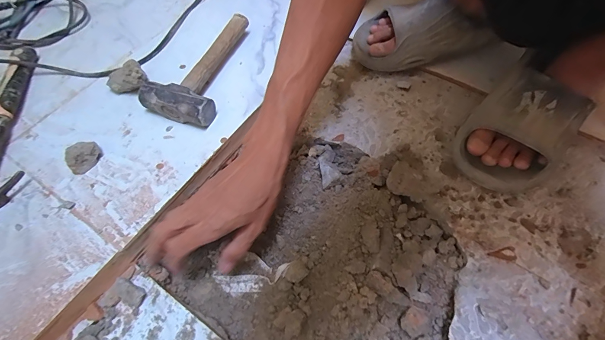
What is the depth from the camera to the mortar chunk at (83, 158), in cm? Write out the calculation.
Opposite edges: (64, 155), (102, 155)
Physical size across the line of sight: about 5.0 cm
Size in pixels = 102 - 64 = 38 px
Focal length: about 320 px
Depth = focal length * physical size / size in pixels = 320 * 5.0 / 38 = 42.1 cm
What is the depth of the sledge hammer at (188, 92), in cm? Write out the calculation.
Opposite edges: (140, 103), (248, 21)
Physical size across the line of sight: about 21.0 cm
Size in pixels = sqrt((248 - 140)^2 + (103 - 21)^2) = 136 px
Depth = focal length * physical size / size in pixels = 320 * 21.0 / 136 = 49.4 cm
